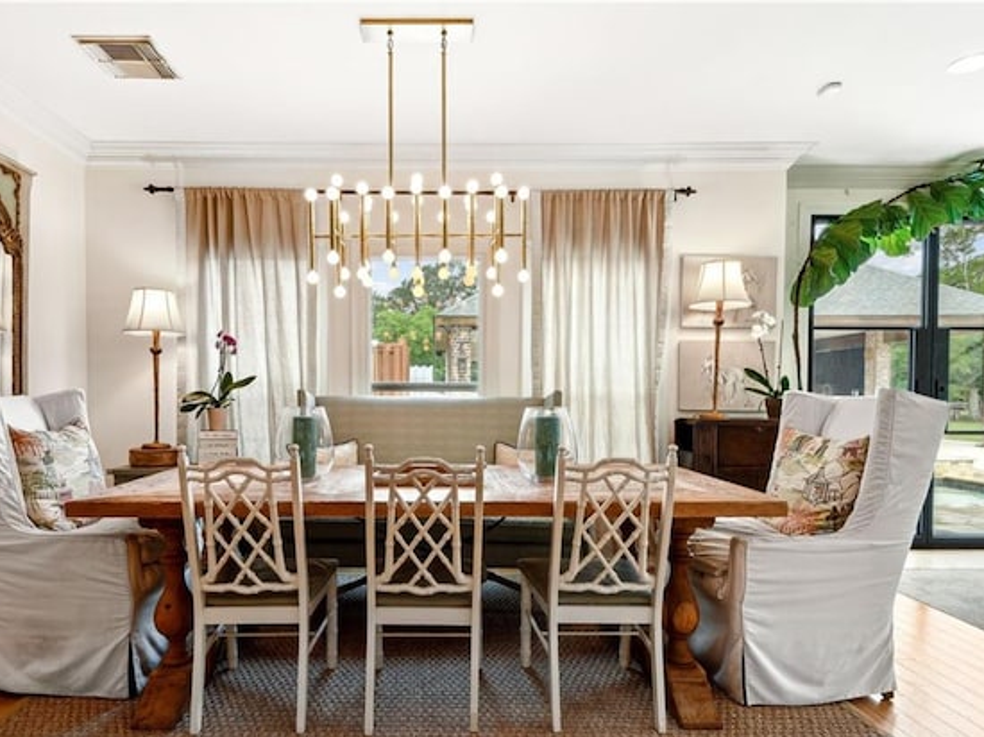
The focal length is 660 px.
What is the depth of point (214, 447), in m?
3.72
